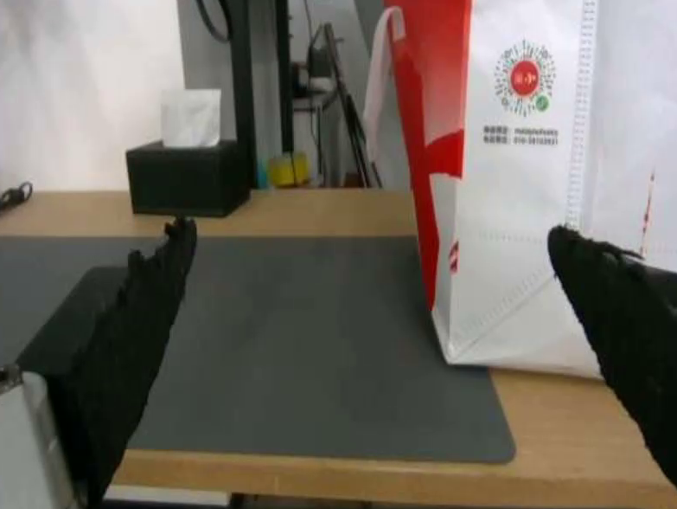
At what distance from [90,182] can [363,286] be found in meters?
0.783

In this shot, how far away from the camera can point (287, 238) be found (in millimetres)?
686

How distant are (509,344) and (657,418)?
0.305 meters

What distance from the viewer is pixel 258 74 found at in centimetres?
124.3

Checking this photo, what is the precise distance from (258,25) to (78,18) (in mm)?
482

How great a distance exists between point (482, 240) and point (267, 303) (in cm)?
26.8

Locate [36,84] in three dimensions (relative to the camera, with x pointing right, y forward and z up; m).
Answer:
(-0.693, 0.945, 0.293)

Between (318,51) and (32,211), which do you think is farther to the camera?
(318,51)

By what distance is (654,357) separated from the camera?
9.1 cm

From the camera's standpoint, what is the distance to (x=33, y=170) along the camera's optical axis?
99.7 centimetres

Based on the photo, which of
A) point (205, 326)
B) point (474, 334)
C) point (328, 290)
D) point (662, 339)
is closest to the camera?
point (662, 339)

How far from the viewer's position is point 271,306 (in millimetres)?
513

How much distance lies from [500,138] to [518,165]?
22mm

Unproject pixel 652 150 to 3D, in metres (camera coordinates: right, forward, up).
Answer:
(0.245, 0.326, 0.061)

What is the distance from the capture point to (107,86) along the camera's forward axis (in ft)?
3.058

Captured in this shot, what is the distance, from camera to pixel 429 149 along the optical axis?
388 mm

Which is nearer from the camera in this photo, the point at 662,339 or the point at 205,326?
the point at 662,339

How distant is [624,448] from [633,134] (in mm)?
184

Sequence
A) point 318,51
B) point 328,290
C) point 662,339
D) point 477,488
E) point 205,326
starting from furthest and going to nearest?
1. point 318,51
2. point 328,290
3. point 205,326
4. point 477,488
5. point 662,339

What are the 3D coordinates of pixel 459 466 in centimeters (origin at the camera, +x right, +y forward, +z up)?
(9.2, 32.7, -12.1)

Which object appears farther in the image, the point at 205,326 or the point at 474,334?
the point at 205,326

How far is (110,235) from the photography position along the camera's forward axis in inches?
28.51

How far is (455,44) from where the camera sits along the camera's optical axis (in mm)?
352
